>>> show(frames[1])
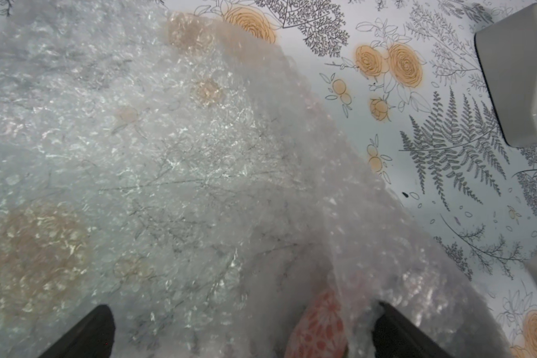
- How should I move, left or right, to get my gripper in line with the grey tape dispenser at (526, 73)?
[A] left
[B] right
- B
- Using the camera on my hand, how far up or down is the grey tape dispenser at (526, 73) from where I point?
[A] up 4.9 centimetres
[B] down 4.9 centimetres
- A
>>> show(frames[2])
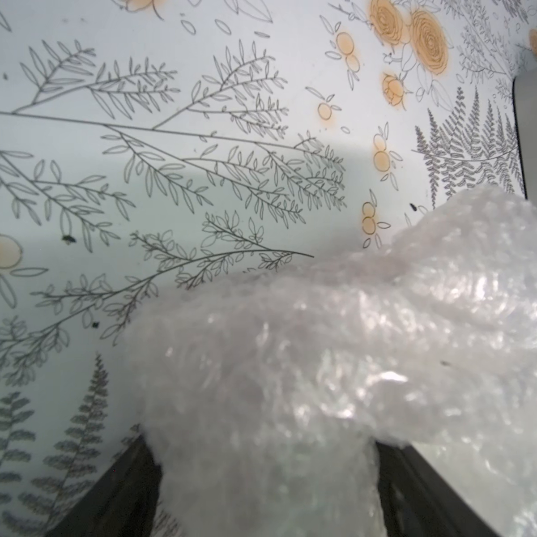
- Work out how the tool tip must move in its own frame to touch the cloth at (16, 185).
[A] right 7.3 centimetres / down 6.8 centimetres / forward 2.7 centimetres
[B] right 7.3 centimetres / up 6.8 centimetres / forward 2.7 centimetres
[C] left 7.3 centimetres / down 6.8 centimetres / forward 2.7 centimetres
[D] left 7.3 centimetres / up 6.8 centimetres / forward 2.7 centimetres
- D
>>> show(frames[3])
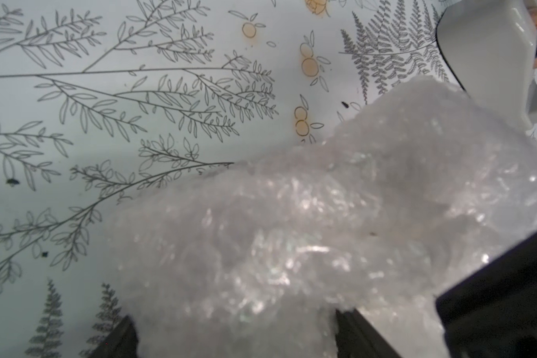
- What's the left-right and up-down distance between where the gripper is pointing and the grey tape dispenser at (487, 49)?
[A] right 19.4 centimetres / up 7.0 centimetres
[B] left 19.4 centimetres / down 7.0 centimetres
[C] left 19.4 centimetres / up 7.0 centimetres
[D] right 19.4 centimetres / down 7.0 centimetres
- A
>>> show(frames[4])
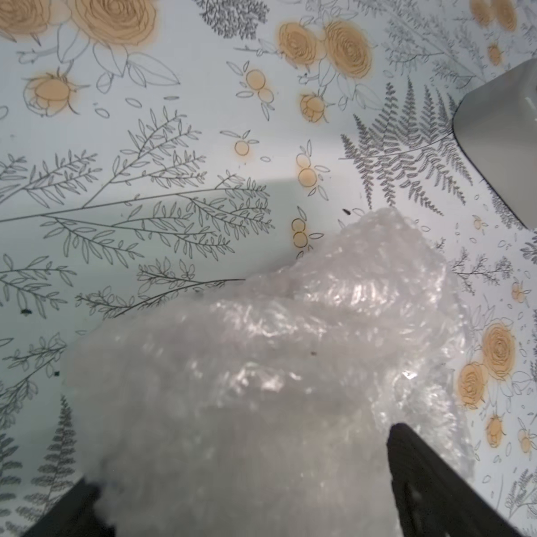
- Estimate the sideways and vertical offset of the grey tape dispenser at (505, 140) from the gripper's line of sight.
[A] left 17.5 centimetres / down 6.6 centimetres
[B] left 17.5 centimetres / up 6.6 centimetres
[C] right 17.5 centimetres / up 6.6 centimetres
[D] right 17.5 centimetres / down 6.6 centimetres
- C
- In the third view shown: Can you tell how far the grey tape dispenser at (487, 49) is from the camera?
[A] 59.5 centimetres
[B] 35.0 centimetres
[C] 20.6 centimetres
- C
